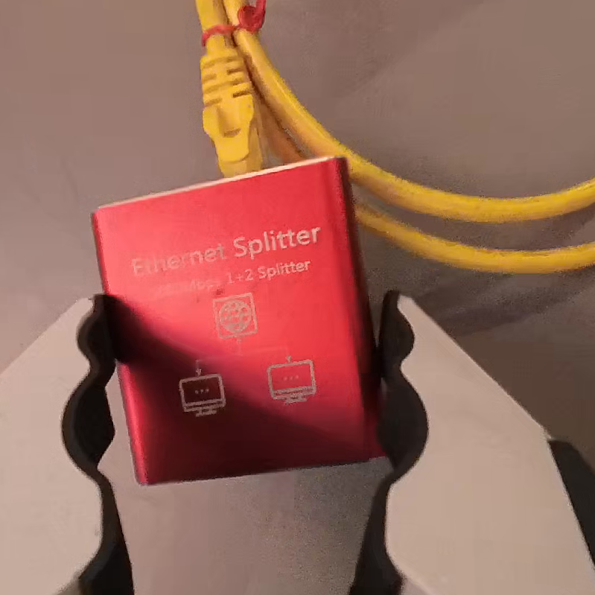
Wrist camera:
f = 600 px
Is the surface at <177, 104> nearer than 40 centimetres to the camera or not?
Yes
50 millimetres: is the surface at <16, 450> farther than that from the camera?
Yes
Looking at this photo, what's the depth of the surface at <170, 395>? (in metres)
0.126 metres
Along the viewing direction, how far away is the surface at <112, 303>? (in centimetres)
12.9 centimetres
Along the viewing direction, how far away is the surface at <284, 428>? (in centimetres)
12.4 centimetres
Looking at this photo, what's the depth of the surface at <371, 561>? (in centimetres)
7.1 centimetres
